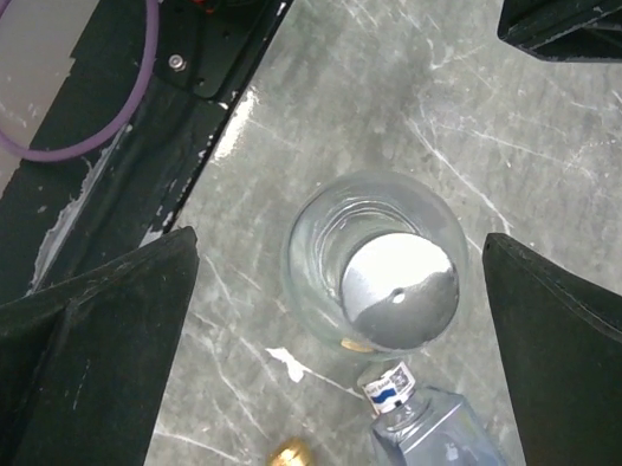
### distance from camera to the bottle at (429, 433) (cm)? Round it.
about 30 centimeters

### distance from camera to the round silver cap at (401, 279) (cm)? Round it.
about 14 centimeters

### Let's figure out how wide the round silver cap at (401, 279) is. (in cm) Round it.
about 3 centimeters

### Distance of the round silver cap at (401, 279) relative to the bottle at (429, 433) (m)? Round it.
about 0.20 meters

